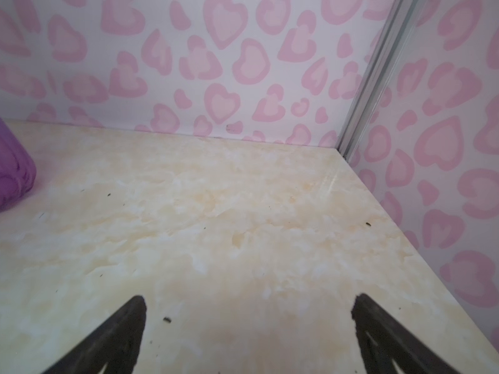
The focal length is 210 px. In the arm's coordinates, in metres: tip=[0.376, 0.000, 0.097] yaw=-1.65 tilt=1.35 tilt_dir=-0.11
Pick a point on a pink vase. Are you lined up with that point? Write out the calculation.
Pink vase: pixel (7, 170)
Where the gripper would land if it went straight down: (226, 370)
Gap right in the image ≈ -0.247 m
Gap up in the image ≈ 0.145 m
Image right, in the arm's axes = (cos(yaw), sin(yaw)) = (cos(-1.65), sin(-1.65)) = (-0.079, -0.997)
Image up, in the arm's axes = (-sin(yaw), cos(yaw)) = (0.997, -0.079)
Move = gap right × image right + gap up × image up = -0.247 × (-0.079, -0.997) + 0.145 × (0.997, -0.079) = (0.164, 0.235) m
Goal = tip + move = (0.376, 0.000) + (0.164, 0.235) = (0.540, 0.235) m
Distance to move = √(0.164² + 0.235²) = 0.287 m
Lined up (within 0.02 m)? 0.287 ≥ 0.02, so no
